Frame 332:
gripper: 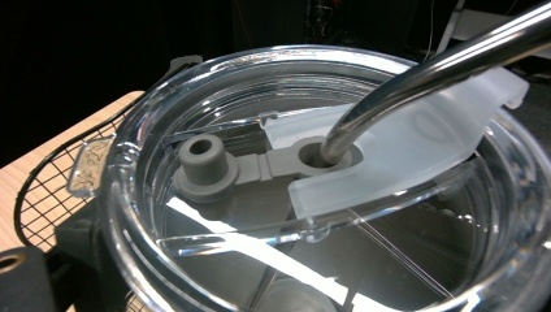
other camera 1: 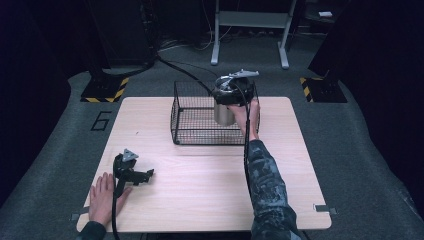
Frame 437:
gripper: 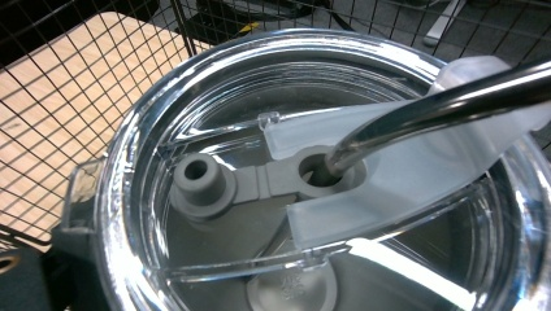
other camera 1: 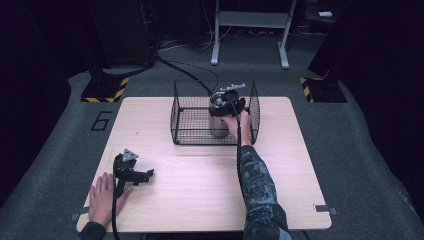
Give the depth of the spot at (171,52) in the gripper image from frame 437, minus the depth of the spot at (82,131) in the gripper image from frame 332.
-7.6 cm.
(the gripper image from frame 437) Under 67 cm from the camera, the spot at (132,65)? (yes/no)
Yes.
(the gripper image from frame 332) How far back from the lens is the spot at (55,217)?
35.1 cm.
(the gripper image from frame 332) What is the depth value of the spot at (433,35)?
156.6 cm.
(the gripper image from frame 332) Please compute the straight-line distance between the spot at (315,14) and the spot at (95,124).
154.3 cm.
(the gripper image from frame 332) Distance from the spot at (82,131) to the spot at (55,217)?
16.8 cm.
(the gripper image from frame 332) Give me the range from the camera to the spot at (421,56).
167.8 cm.
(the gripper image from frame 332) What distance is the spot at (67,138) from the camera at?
45.2 cm.
